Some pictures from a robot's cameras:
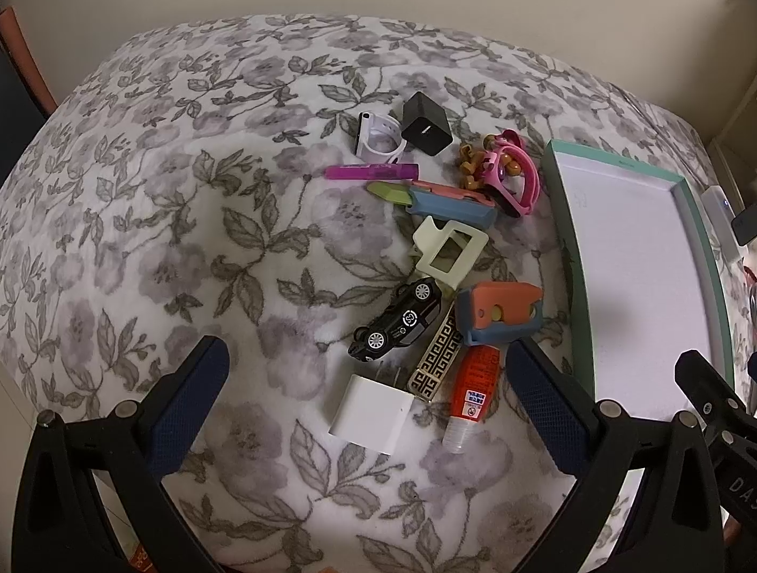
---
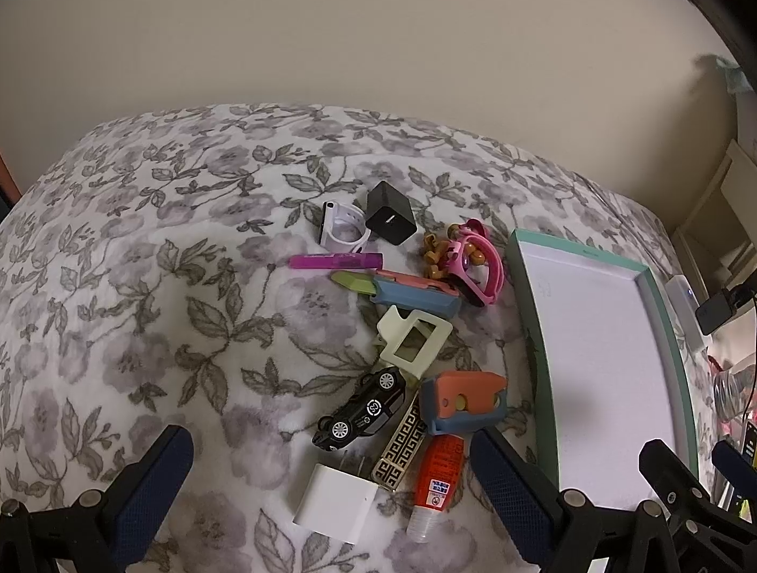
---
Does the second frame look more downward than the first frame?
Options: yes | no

no

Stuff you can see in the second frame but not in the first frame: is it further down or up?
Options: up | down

up

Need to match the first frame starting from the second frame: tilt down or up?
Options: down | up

down

